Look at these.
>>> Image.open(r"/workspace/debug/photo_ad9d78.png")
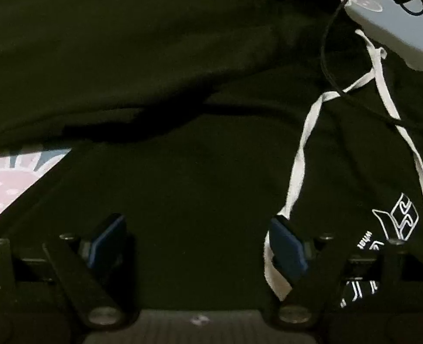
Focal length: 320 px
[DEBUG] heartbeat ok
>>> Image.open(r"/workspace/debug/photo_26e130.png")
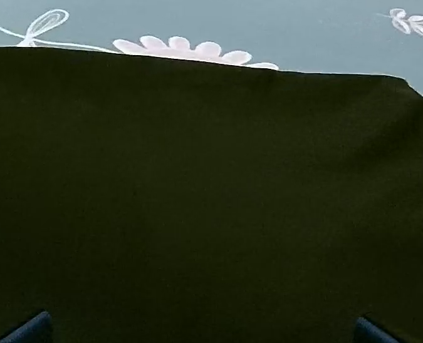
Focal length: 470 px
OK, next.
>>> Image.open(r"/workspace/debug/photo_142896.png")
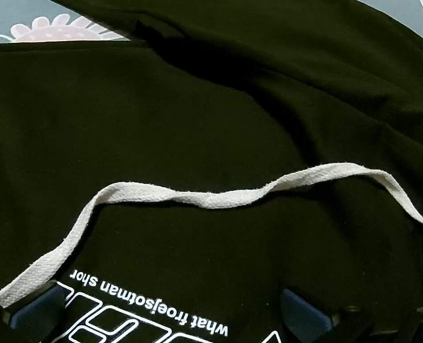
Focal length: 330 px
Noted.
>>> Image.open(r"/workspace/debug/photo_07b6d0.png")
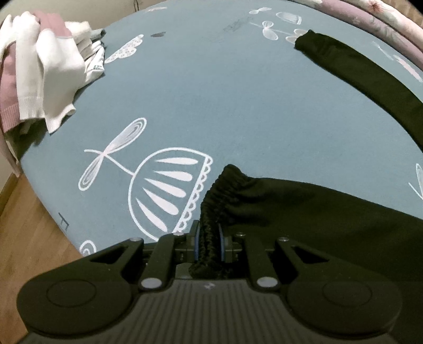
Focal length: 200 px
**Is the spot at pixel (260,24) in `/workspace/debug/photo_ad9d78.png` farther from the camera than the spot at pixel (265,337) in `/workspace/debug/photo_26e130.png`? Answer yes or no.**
Yes.

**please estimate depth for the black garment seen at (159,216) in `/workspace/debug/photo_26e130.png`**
Approx. 206 millimeters.

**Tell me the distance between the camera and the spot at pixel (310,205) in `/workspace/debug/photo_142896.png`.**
Approx. 166 millimeters.

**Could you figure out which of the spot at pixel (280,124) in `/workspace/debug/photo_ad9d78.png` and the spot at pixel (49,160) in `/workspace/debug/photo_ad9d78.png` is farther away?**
The spot at pixel (280,124) in `/workspace/debug/photo_ad9d78.png`.

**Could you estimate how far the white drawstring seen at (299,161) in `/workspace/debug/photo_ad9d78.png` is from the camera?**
Approx. 225 millimeters.

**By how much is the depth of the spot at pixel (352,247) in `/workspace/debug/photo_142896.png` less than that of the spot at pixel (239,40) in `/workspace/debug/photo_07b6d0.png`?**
174 millimeters.

